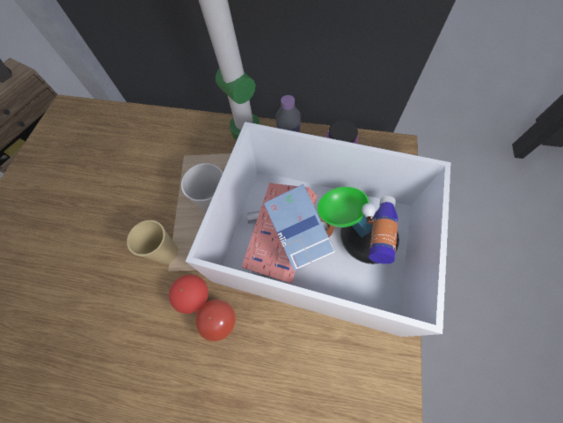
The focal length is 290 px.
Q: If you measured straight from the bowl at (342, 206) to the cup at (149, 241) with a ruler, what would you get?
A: Approximately 42.3cm.
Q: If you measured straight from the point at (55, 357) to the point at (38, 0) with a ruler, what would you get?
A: Approximately 154.5cm.
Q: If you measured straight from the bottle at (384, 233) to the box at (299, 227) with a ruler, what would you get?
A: Approximately 18.2cm.
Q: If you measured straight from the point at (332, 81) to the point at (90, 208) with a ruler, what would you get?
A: Approximately 79.0cm.
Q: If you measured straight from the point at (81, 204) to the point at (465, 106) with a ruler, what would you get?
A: Approximately 218.2cm.
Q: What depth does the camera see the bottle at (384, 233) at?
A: Approximately 52.9cm.
